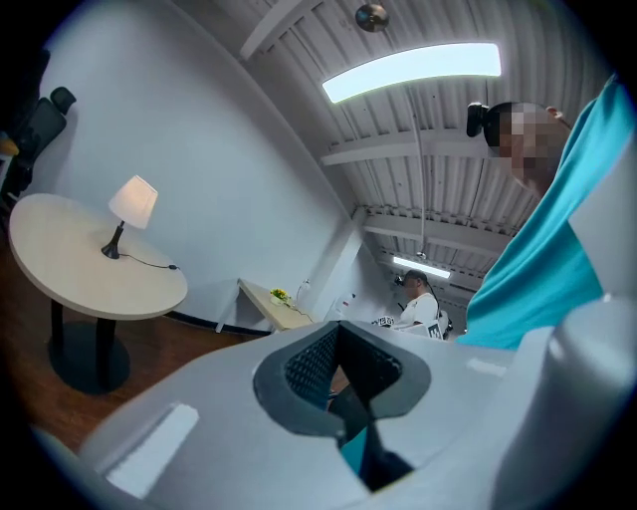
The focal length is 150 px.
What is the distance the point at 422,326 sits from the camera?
0.871ft
